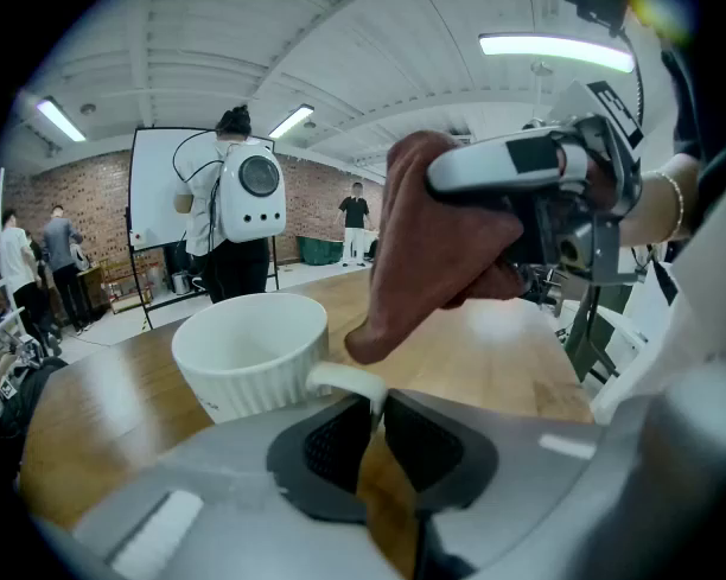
**How far does the camera sit from the reddish-brown cloth at 445,246?
A: 5 cm
B: 9 cm**
B

**Given the point at 319,173 and the point at 220,292, return the one closer to the camera.
A: the point at 319,173
B: the point at 220,292**
B

**Which of the point at 357,176 and the point at 358,221 is at the greater distance from the camera?
A: the point at 357,176
B: the point at 358,221**
A

